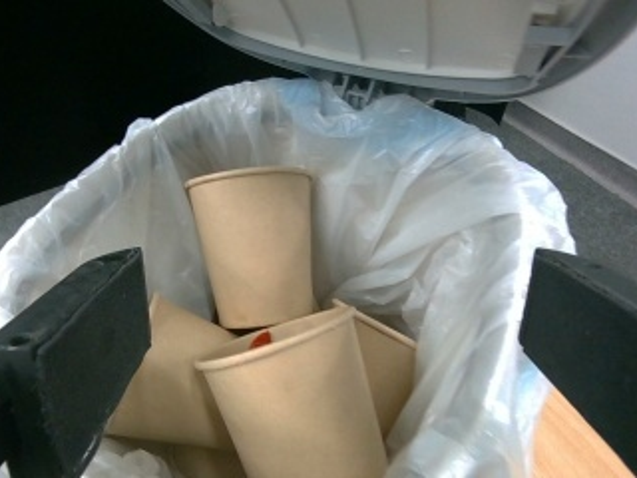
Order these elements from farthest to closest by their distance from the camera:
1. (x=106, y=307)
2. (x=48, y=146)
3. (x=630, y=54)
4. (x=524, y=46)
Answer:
1. (x=630, y=54)
2. (x=48, y=146)
3. (x=524, y=46)
4. (x=106, y=307)

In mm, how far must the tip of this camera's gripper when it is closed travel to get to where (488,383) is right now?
58

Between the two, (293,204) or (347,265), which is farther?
(347,265)

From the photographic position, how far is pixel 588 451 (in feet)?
1.111

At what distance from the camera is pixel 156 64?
1051 millimetres

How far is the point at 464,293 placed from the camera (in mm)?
181

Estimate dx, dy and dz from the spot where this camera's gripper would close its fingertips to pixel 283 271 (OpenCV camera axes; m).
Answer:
(-0.022, 0.011, 0.119)

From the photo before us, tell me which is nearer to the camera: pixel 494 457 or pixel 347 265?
pixel 494 457

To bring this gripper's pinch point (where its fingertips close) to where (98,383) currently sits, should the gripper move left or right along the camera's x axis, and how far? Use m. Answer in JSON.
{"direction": "left", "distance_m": 0.041}

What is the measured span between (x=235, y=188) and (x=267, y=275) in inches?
1.92

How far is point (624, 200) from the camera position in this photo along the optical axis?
1399 mm

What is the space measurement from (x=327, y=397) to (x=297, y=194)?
0.116 m

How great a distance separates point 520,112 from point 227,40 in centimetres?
171.4

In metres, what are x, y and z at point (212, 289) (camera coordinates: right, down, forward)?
(-0.065, 0.031, 0.262)

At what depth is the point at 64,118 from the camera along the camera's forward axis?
1024mm

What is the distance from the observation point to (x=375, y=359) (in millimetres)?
215

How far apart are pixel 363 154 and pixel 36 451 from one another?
0.179m

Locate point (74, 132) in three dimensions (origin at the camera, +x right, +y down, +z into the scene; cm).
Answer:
(-61.8, -27.0, 106.0)

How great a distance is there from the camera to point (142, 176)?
21.6 centimetres

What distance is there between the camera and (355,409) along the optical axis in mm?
168

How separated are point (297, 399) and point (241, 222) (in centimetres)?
10.0

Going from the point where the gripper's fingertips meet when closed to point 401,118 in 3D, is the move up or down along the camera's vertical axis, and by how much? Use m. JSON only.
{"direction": "up", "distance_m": 0.065}

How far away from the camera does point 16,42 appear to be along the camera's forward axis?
86.6cm

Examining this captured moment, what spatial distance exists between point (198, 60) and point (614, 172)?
1.341 m

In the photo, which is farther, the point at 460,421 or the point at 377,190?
the point at 377,190

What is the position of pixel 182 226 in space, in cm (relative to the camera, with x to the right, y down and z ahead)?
(-7.7, -0.7, 24.2)

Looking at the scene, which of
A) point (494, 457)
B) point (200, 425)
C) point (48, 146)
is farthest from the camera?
point (48, 146)
